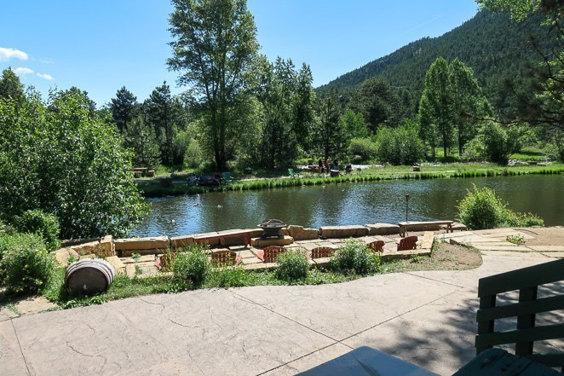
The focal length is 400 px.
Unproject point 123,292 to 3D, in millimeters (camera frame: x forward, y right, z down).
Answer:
(5770, -2253, 1494)

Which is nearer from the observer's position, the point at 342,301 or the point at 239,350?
the point at 239,350

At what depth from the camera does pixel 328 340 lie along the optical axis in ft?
13.9

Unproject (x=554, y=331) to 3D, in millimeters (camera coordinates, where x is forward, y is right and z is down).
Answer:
(2029, 1365, 718)

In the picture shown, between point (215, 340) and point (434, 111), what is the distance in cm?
5688

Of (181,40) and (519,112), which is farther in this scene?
(181,40)

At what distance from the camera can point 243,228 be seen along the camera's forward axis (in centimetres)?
1667

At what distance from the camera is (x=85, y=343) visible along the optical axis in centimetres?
429

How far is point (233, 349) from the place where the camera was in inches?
161

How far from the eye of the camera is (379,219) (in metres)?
17.3

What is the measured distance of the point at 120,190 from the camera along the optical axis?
36.3ft

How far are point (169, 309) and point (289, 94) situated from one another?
1665 inches

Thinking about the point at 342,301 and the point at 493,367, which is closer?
the point at 493,367

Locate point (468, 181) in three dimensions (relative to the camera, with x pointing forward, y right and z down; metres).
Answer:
(32.91, 15.14, -0.55)

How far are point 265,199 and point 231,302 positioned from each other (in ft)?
62.8

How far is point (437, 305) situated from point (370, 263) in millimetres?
1775

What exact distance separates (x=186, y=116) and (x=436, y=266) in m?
68.1

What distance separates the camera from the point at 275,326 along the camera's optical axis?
4.64 meters

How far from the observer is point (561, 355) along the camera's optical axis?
6.44ft

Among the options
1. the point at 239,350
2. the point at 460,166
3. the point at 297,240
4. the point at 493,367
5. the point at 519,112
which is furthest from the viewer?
the point at 460,166

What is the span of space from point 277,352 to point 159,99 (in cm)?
5419

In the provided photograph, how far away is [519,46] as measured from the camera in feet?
19.3

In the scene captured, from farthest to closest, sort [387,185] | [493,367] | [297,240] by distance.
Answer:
[387,185] → [297,240] → [493,367]
